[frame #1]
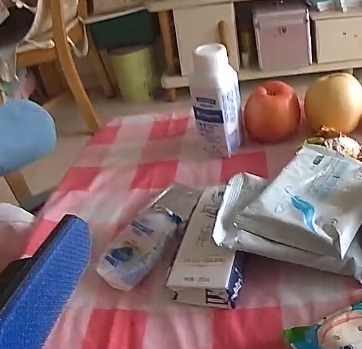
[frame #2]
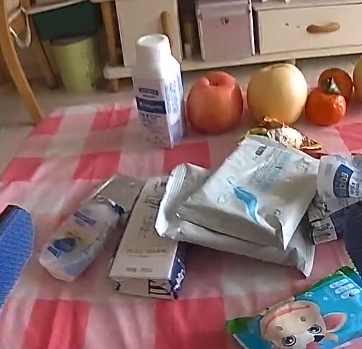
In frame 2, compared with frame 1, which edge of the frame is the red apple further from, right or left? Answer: Right
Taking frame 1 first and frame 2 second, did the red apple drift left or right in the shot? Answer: Left
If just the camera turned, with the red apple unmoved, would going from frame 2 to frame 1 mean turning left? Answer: Yes
